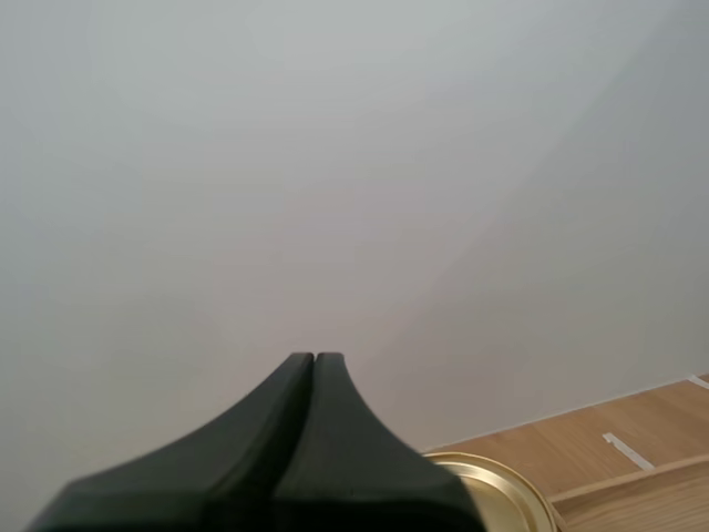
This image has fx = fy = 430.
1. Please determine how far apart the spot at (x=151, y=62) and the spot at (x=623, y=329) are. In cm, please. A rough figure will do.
Approximately 62 cm
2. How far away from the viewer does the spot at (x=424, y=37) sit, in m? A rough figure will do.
Approximately 0.45 m
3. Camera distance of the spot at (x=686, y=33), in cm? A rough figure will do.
Approximately 49 cm
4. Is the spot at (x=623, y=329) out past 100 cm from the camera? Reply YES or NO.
NO
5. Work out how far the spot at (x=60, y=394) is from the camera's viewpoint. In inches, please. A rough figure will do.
Approximately 19 in
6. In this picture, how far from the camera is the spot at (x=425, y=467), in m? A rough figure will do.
Approximately 0.06 m
